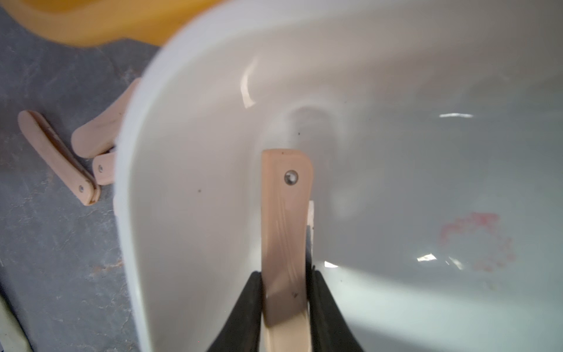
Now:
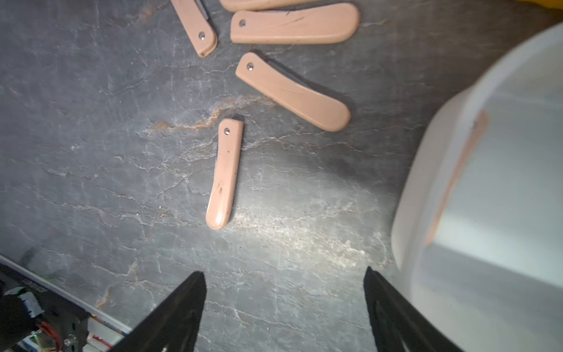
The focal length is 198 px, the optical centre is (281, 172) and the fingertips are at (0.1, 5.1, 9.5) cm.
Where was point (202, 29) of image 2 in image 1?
[79, 183]
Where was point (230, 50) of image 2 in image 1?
[111, 189]
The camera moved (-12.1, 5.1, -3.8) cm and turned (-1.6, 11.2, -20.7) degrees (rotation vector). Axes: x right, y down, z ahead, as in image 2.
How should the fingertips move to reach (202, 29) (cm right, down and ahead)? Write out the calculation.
Same point in image 1: (79, 183)
Lens distortion: small
Without the rotation = (79, 183) rotated by (1.6, -11.2, 20.7) degrees = (-8, 79)
Disparity in x = -8 - 202 = -210 px
Pixels from centre = -8 - 281 = -289 px
Depth = (focal length · move right - pixels from centre · move ahead) / disparity = (198 · (-12.1) - (-289) · (-3.8)) / (-210) = (-2395.8 - 1098.2) / (-210) = -3494 / (-210) = 16.6 cm
Right of the camera ≈ -6.7 cm
Down from the camera ≈ -11.2 cm
Offset = (right, down, depth) - fingertips = (-6.7, -11.2, 16.6) - (0.1, 5.1, 9.5) = (-6.8, -16.3, 7.1) cm
Would closing now pinch that exact spot? no
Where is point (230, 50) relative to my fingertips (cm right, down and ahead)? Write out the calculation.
Same point in image 1: (111, 189)
Lens distortion: small
Without the rotation = (111, 189) rotated by (1.6, -11.2, 20.7) degrees = (37, 104)
Disparity in x = 37 - 230 = -193 px
Pixels from centre = 37 - 281 = -244 px
Depth = (focal length · move right - pixels from centre · move ahead) / disparity = (198 · (-12.1) - (-244) · (-3.8)) / (-193) = (-2395.8 - 927.2) / (-193) = -3323 / (-193) = 17.2 cm
Right of the camera ≈ -4.5 cm
Down from the camera ≈ -9.8 cm
Offset = (right, down, depth) - fingertips = (-4.5, -9.8, 17.2) - (0.1, 5.1, 9.5) = (-4.6, -14.9, 7.7) cm
Would closing now pinch that exact spot? no
